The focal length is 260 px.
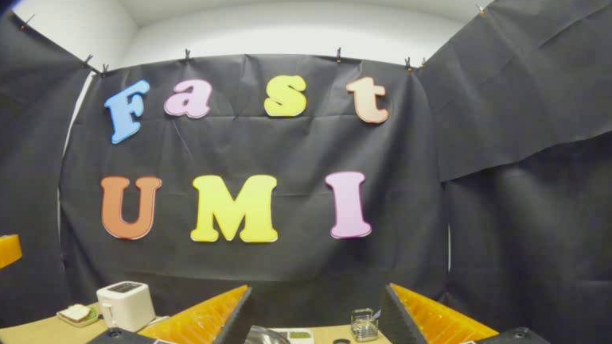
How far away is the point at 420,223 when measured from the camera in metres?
1.007

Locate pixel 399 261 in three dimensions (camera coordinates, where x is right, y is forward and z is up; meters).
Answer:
(0.395, 0.965, -0.425)

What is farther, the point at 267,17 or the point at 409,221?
the point at 267,17

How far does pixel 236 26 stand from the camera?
6.901 ft

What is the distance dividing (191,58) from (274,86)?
575 millimetres

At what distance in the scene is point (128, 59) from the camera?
1.960m

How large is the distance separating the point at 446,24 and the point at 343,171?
310.6cm

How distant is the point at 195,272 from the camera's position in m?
0.909

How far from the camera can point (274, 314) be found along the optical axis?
2.888ft

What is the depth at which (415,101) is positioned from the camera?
124.3cm

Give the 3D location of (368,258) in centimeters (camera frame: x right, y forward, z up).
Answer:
(25.6, 97.1, -40.1)

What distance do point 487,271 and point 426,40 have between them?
105.02 inches

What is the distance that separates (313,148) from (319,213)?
1.066 feet

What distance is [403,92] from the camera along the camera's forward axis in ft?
4.115

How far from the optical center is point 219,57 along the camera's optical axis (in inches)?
49.81

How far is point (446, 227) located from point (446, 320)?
42.66 inches

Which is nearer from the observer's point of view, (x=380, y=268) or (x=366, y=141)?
(x=380, y=268)

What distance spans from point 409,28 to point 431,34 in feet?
0.965

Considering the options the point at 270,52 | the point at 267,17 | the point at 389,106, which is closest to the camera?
the point at 389,106

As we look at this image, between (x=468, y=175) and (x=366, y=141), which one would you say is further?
(x=366, y=141)

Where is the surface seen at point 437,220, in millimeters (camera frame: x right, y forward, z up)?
(578, 1004, -235)

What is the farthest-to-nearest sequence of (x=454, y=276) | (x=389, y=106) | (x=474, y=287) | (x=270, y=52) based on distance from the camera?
(x=270, y=52), (x=389, y=106), (x=454, y=276), (x=474, y=287)

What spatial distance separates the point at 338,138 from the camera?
3.715 feet
